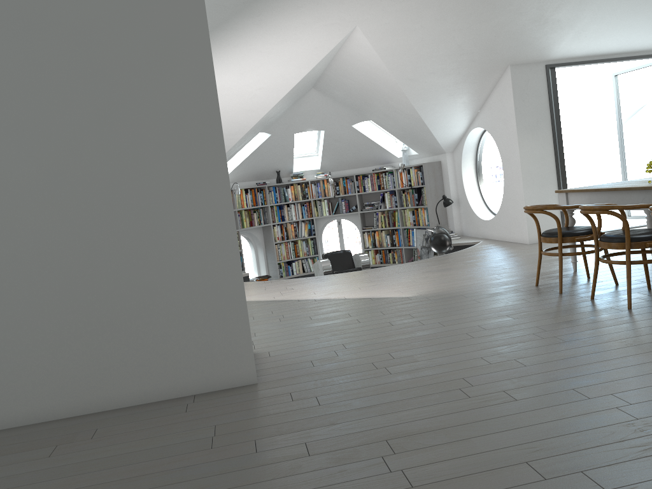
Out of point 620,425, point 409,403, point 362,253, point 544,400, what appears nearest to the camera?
point 620,425

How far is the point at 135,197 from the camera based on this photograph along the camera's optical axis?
10.4ft

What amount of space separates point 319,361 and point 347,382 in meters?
0.48

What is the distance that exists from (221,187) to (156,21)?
0.98 m

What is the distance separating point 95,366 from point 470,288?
3.41 meters

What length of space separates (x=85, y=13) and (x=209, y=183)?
1.14 metres

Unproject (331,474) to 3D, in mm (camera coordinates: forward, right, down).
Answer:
(2144, 21, 936)

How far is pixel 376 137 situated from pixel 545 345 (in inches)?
309

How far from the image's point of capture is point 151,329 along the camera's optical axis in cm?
321

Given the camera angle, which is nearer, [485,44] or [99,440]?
[99,440]

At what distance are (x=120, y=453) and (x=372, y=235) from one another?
9.10 metres

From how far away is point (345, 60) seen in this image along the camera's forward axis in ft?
24.9

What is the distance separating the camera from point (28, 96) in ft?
10.0

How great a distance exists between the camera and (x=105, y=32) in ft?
10.2

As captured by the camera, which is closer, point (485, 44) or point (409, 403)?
point (409, 403)

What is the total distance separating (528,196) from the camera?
7749 mm

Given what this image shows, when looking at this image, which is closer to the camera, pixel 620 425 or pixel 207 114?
pixel 620 425

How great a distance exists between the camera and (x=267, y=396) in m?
3.08

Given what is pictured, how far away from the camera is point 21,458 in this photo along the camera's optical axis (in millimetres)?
2674

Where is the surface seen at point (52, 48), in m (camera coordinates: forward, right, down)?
(3.07, -1.49, -0.97)

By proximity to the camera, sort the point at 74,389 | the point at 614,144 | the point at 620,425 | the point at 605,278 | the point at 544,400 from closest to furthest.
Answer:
the point at 620,425 → the point at 544,400 → the point at 74,389 → the point at 605,278 → the point at 614,144

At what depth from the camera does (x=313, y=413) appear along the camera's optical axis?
2.76 meters

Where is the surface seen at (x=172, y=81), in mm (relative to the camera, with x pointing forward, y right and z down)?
(3178, -862, -824)
